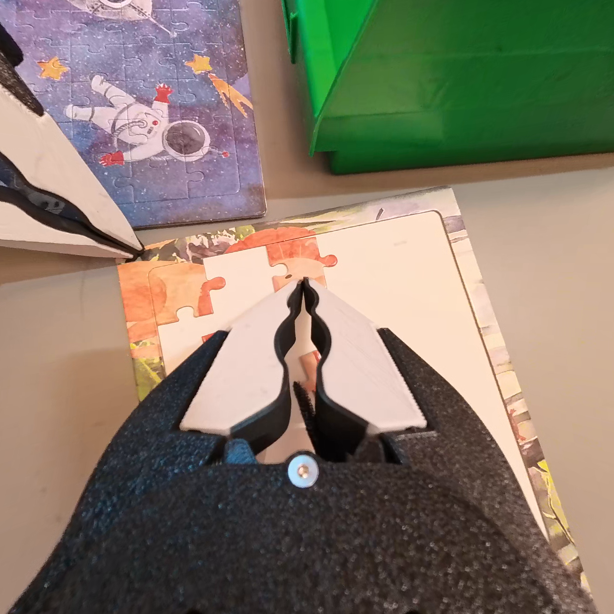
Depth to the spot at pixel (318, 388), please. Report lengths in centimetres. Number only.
7.4

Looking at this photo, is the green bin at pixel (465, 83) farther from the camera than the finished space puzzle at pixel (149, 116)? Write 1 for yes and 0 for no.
0

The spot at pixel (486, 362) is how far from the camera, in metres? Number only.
0.159

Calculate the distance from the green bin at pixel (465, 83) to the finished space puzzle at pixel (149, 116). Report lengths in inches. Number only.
6.9

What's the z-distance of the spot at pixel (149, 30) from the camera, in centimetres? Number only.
16.9

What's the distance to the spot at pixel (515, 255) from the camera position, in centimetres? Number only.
17.2

